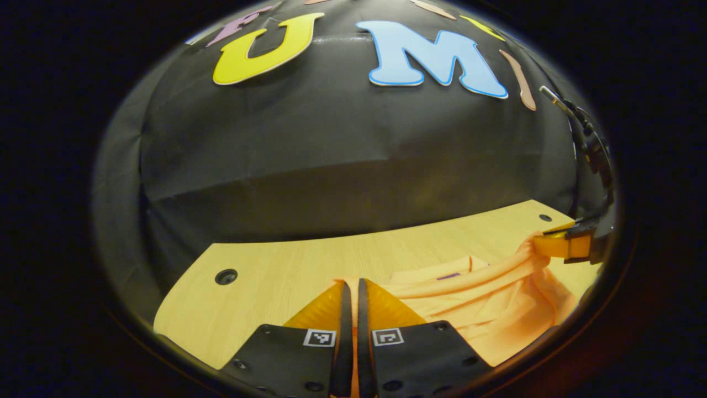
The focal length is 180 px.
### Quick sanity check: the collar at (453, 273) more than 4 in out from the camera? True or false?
true

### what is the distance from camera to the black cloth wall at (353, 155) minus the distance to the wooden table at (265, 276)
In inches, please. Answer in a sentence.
The black cloth wall at (353, 155) is 2.8 in farther back.

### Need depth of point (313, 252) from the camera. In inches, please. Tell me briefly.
Around 13.3 in.

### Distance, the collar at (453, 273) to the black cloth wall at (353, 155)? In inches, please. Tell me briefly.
Around 12.1 in.

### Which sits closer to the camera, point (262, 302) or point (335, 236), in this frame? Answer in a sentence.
It looks like point (262, 302) is nearer.

